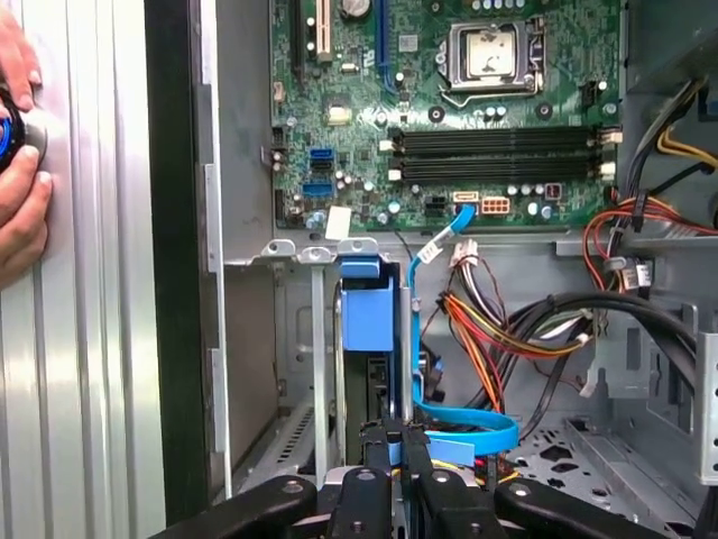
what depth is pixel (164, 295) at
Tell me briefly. Roughly 18.2 cm from the viewpoint.
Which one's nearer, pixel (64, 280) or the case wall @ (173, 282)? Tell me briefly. Going with the case wall @ (173, 282).
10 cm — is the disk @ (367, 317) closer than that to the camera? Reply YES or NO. NO.
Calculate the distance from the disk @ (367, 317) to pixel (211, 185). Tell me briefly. I'd say 8.5 cm.
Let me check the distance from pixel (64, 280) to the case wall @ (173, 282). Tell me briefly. Around 26.5 cm, point to point.
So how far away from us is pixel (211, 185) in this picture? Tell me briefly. It's roughly 18.4 cm from the lens.
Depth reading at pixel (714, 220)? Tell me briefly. 29.0 cm, roughly.
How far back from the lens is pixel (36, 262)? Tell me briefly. I'd estimate 37.8 cm.
